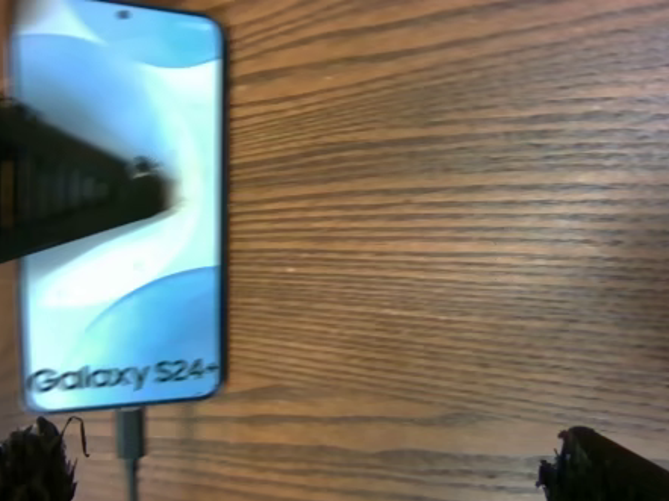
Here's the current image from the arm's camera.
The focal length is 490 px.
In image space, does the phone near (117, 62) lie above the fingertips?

yes

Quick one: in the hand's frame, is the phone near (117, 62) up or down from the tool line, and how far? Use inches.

2.6 in up

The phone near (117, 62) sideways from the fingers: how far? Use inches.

3.1 in left

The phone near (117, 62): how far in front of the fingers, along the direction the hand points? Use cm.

12.8 cm

